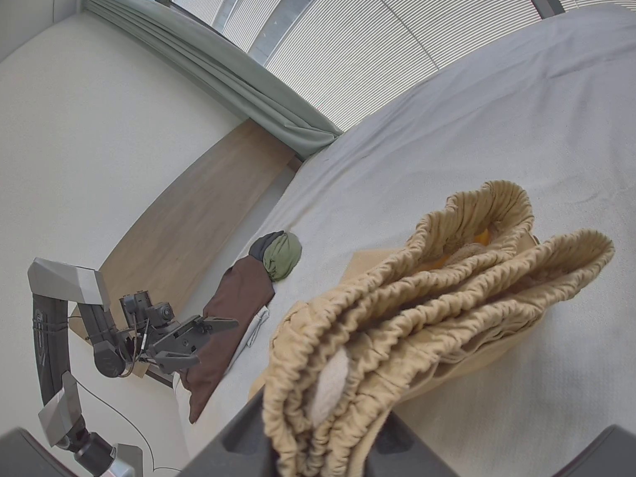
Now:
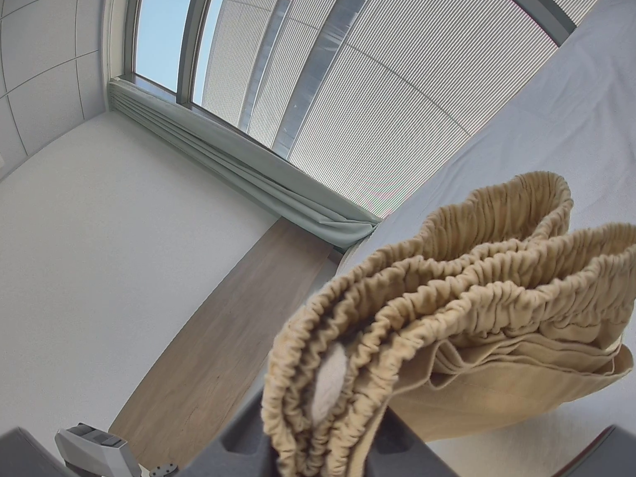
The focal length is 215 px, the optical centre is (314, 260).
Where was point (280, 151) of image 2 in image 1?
[257, 56]
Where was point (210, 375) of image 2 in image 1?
[169, 257]
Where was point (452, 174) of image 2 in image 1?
[411, 93]
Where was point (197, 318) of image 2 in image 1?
[159, 204]
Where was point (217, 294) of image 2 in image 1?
[179, 183]
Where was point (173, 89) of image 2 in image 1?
out of view
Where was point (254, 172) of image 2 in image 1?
[227, 71]
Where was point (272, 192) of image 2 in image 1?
[242, 93]
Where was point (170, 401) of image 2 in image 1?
[129, 283]
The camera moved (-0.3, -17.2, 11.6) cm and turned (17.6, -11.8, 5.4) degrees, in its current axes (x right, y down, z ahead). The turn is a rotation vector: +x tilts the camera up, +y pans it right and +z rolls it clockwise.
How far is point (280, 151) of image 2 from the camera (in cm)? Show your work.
Match in image 1: (257, 56)
Lens distortion: too large to triangulate
Estimated depth ~ 115.4 cm
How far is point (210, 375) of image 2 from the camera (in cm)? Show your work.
Match in image 1: (169, 257)
Lens distortion: too large to triangulate
Estimated depth ~ 78.7 cm
